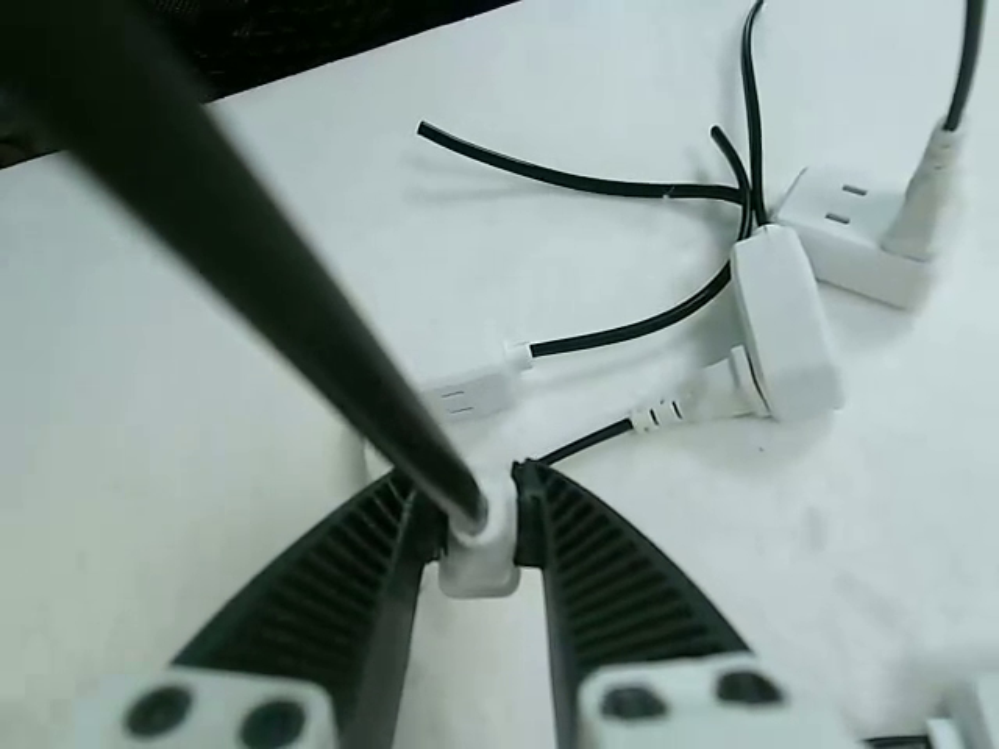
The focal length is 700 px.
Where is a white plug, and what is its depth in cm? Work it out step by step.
Pixel: (871, 241)
Endpoints: (799, 175), (951, 226)
Span in the image = √((951 - 799)² + (226 - 175)²) = 160 px
Actual span ≈ 4.8 cm
Depth = focal length × actual span / span in the image = 700 × 4.8 / 160 = 21.0 cm
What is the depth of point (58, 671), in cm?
21.9
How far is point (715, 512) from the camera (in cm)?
19.9
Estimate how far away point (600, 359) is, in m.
0.23
